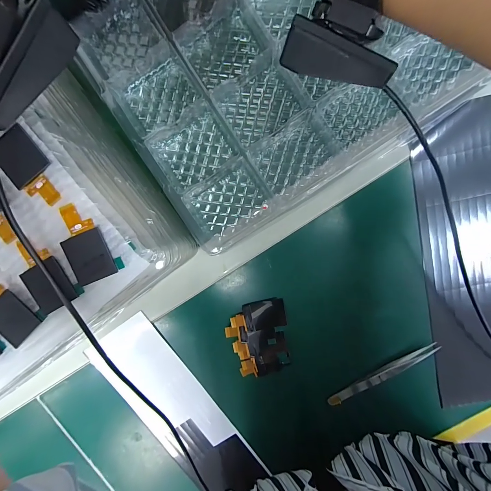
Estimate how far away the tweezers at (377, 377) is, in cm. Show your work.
Opposite edges: (327, 402), (439, 345)
Actual size across the line of sight ≈ 14.3 cm
Size in the image = √((439 - 327)² + (402 - 345)²) = 126 px
Focal length ≈ 260 px
Depth = focal length · actual size / size in the image = 260 · 14.3 / 126 = 29.5 cm
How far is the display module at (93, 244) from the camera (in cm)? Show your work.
Opposite edges: (65, 205), (101, 279)
Actual size across the line of sight ≈ 5.4 cm
Size in the image = √((101 - 65)² + (279 - 205)²) = 82 px
Depth = focal length · actual size / size in the image = 260 · 5.4 / 82 = 17.1 cm
